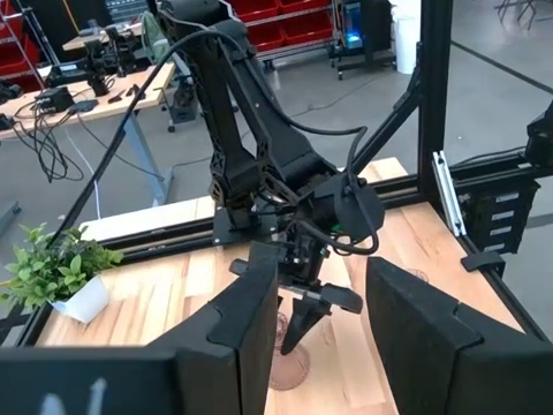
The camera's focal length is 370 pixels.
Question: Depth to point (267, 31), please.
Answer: Estimated at 14.0 feet.

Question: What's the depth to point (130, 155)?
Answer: 9.9 feet.

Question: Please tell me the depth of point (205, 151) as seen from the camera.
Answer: Point (205, 151) sits about 9.9 feet away.

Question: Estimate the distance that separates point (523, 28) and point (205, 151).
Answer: Somewhere around 12.4 feet.

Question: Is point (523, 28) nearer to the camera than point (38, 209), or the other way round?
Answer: Point (38, 209) is closer.

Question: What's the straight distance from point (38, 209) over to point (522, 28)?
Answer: Best guess: 16.5 feet.

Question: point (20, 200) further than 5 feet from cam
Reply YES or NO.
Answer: YES

